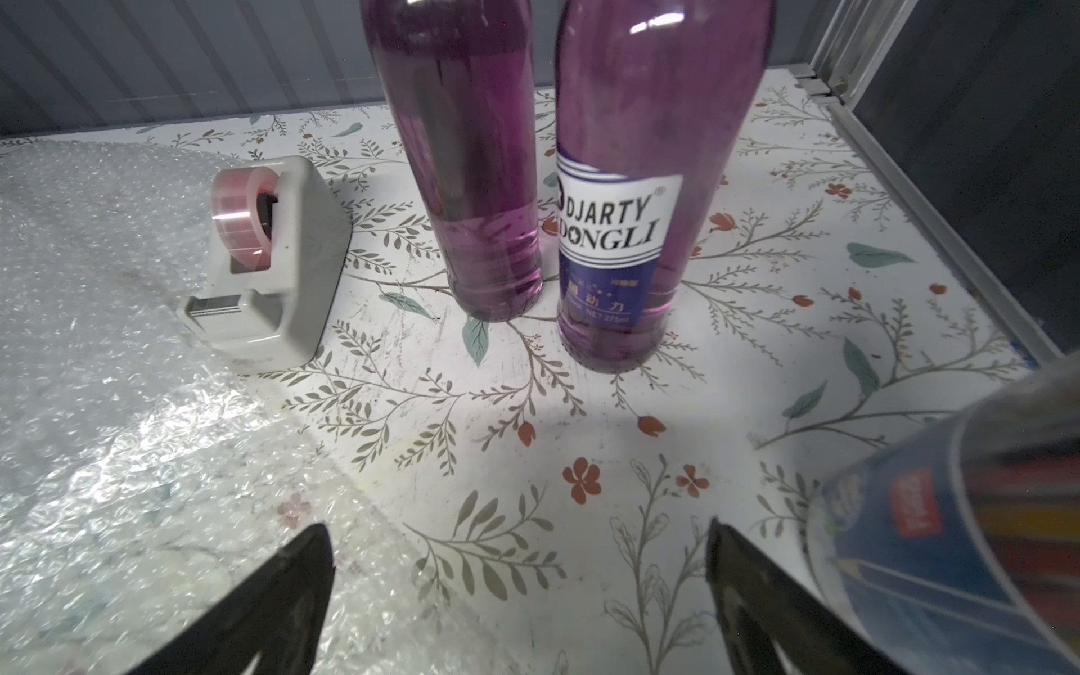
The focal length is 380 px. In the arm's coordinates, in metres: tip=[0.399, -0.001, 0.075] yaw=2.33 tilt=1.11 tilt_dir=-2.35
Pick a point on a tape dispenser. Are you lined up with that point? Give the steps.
Tape dispenser: pixel (279, 235)
Spot straight below the gripper: (536, 579)
Error right in the picture ≈ -0.135 m
Error up in the picture ≈ 0.142 m
Picture right, in the arm's axes = (cos(yaw), sin(yaw)) = (cos(2.33), sin(2.33)) = (-0.688, 0.725)
Picture up, in the arm's axes = (-sin(yaw), cos(yaw)) = (-0.725, -0.688)
Move = error right × picture right + error up × picture up = -0.135 × (-0.688, 0.725) + 0.142 × (-0.725, -0.688) = (-0.010, -0.196) m
New position = tip + move = (0.399, -0.001) + (-0.010, -0.196) = (0.389, -0.197) m
Length of the move = √((-0.010)² + (-0.196)²) = 0.196 m
Lined up (within 0.02 m)? 0.196 ≥ 0.02, so no
